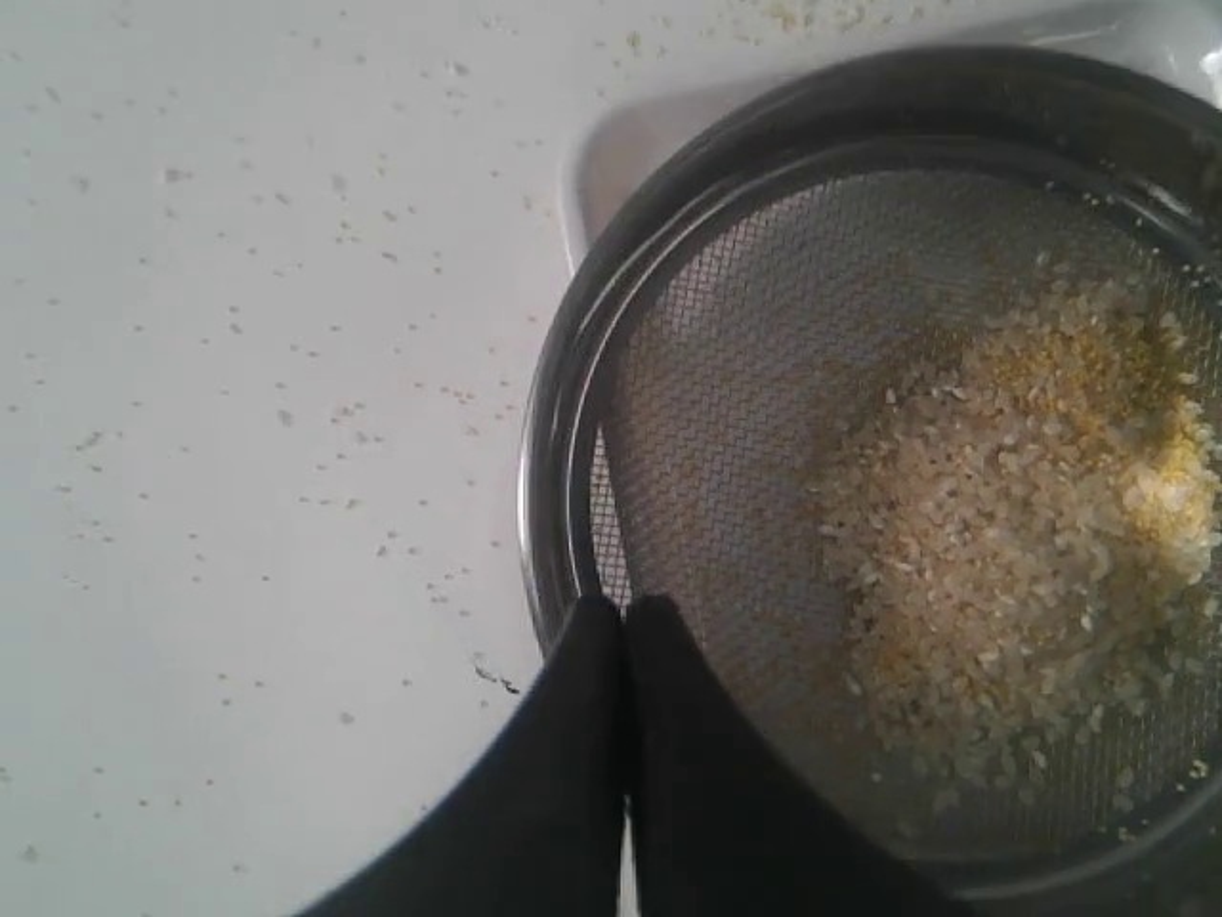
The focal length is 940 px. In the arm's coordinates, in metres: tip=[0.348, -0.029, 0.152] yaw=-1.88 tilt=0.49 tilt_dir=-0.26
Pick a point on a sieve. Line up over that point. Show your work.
Sieve: at (892, 195)
Spot straight below the gripper: (627, 600)
Gap right in the image: about 0.074 m
Gap up in the image: about 0.113 m
Image right, in the arm's axes = (cos(yaw), sin(yaw)) = (cos(-1.88), sin(-1.88)) = (-0.304, -0.953)
Image up, in the arm's axes = (-sin(yaw), cos(yaw)) = (0.953, -0.304)
Move = gap right * image right + gap up * image up = 0.074 * (-0.304, -0.953) + 0.113 * (0.953, -0.304) = (0.085, -0.105) m
Goal = tip + move = (0.348, -0.029) + (0.085, -0.105) = (0.433, -0.134) m
Distance to move = sqrt(0.085^2 + (-0.105)^2) = 0.135 m
Lined up already (within 0.02 m)? 0.135 >= 0.02, so no
